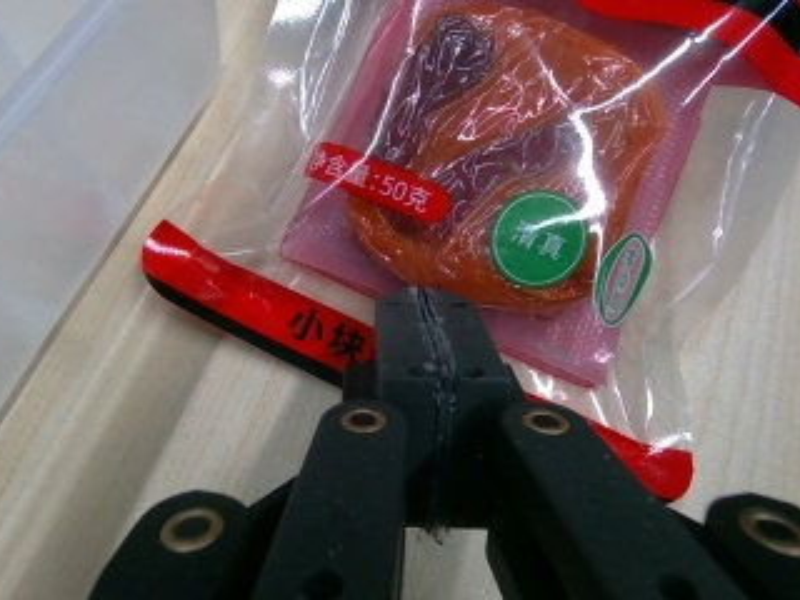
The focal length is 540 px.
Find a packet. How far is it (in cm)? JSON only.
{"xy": [526, 153], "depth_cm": 11.2}
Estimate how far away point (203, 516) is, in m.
0.05
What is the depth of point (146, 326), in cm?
11.4
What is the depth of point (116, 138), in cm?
9.9
